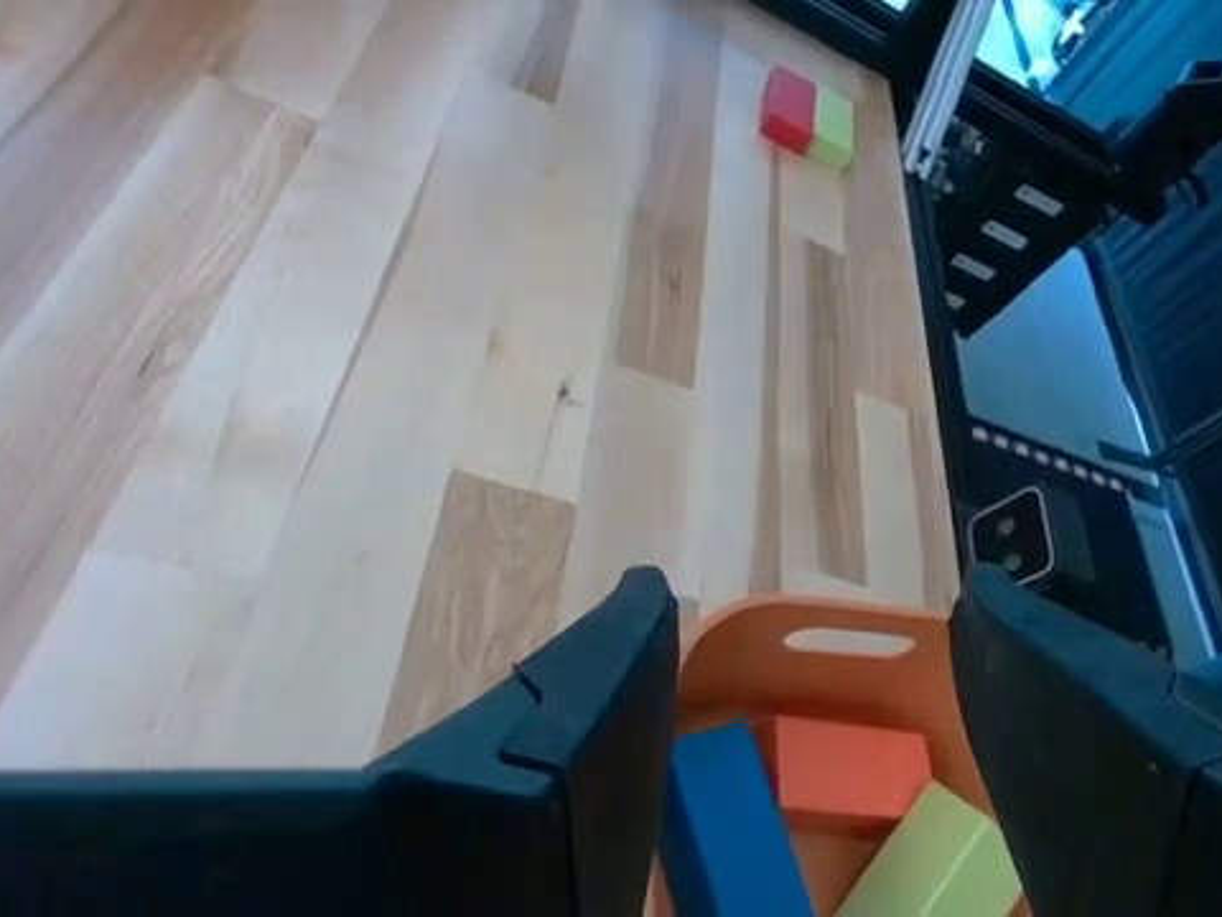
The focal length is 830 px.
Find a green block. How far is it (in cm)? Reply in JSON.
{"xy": [940, 874], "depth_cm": 24.1}
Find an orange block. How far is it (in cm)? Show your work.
Position in the image: (849, 773)
Endpoints: (840, 829), (847, 724)
Span in the image = sqrt((847 - 840)^2 + (829 - 724)^2) = 105 px
True span: about 3.2 cm
Depth = focal length * true span / span in the image = 830 * 3.2 / 105 = 25.3 cm
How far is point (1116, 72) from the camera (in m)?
2.877
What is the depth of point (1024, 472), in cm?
189.0
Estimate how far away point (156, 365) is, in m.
0.260
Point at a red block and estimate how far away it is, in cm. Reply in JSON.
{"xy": [787, 92], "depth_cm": 51.2}
